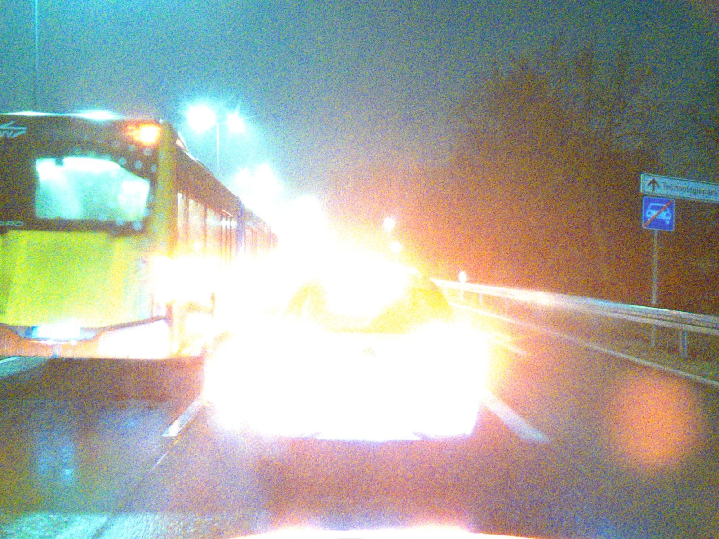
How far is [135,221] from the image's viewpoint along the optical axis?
26.3 feet

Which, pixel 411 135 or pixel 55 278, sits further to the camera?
pixel 55 278

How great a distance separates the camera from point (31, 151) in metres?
7.93

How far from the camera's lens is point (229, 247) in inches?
505

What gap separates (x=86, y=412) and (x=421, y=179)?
449cm

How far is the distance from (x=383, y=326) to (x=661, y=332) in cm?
1117

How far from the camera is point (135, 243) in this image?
26.2 ft

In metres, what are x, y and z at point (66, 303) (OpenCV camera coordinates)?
(-3.23, 0.36, 7.95)

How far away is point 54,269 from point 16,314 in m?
0.63

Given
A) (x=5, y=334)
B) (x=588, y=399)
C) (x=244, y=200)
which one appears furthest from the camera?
(x=244, y=200)

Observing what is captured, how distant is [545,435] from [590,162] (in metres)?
23.1

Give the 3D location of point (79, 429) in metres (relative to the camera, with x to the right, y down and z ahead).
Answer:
(-2.53, 1.38, 6.54)

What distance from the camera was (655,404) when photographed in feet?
27.1

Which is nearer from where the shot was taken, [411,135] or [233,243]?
[411,135]

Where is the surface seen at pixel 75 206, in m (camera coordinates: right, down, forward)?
(-3.13, -0.67, 7.95)

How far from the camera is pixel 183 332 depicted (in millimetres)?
8728

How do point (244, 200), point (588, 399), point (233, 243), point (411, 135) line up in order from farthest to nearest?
1. point (244, 200)
2. point (233, 243)
3. point (588, 399)
4. point (411, 135)

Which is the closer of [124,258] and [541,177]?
[124,258]

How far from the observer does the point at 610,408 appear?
26.2 feet

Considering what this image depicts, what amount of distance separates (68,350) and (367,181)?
14.8ft

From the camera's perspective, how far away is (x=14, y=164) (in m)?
7.93

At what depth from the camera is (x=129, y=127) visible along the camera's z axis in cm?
806

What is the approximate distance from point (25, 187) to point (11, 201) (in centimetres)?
20
